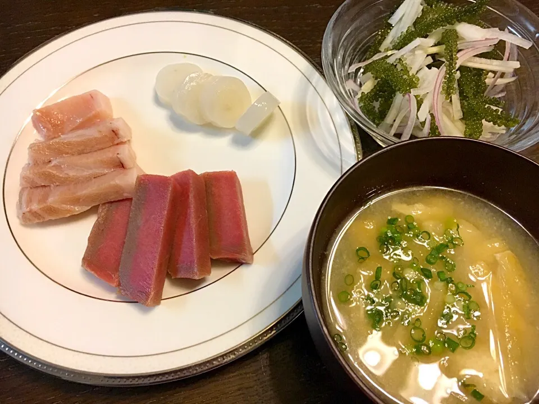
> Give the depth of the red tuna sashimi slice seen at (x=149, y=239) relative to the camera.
~357 mm
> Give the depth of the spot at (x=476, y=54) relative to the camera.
~385 mm
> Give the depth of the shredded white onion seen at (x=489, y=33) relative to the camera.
~383 mm
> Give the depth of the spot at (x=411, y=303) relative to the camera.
~308 mm
